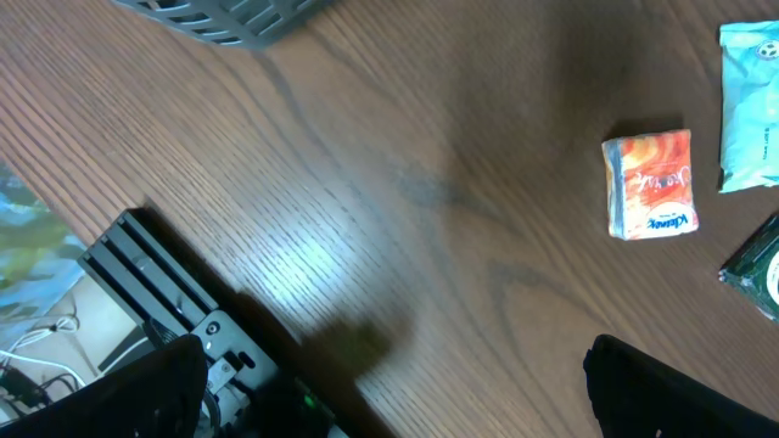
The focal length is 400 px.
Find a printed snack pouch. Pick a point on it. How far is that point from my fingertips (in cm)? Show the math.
Where the fingertips would meet: pixel (388, 359), depth ~ 9.5 cm
Printed snack pouch: pixel (648, 158), depth ~ 26.9 cm
Ahead = object depth - fingertip depth = 26.9 - 9.5 = 17.4 cm
Right of the fingertips ~ 17.6 cm
Down from the fingertips ~ -7.6 cm
Distance = sqrt(ahead**2 + right**2 + down**2) = sqrt(17.4**2 + 17.6**2 + (-7.6)**2) = 25.9 cm
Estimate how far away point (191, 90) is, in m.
0.314
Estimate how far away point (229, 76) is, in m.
0.312
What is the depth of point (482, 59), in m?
0.301
